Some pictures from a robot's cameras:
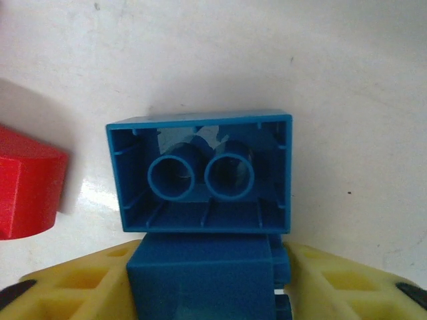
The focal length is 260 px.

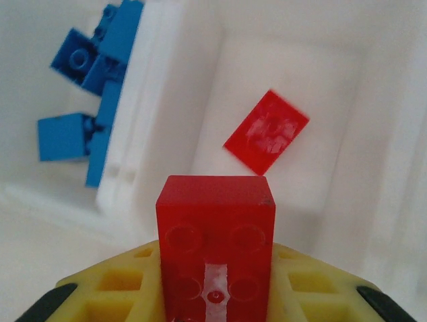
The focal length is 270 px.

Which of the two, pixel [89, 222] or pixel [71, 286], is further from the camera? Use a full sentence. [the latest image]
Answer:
Of pixel [89, 222] and pixel [71, 286], the more distant from the viewpoint is pixel [89, 222].
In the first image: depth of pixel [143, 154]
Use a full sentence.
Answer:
Measured from the camera, pixel [143, 154] is 3 inches away.
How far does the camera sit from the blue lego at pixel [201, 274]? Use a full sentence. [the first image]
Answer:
In camera coordinates, the blue lego at pixel [201, 274] has a depth of 3 inches.
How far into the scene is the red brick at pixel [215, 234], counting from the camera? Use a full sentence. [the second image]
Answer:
The red brick at pixel [215, 234] sits 3 inches from the camera.
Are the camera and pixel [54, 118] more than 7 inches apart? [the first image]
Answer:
no
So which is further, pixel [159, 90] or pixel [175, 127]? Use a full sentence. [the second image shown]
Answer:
Looking at pixel [159, 90] and pixel [175, 127], the one further back is pixel [175, 127].
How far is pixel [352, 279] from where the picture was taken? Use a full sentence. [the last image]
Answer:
Pixel [352, 279] appears at a camera distance of 3 inches.
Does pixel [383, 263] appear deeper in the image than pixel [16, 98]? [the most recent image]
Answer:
no
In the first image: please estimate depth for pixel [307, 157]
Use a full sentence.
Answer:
From the look of it, pixel [307, 157] is 3 inches from the camera.
